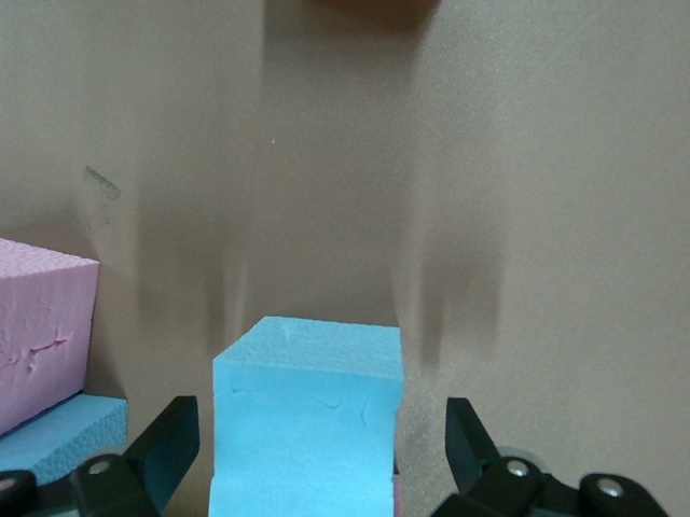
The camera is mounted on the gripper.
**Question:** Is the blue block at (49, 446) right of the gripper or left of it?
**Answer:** Easy: left.

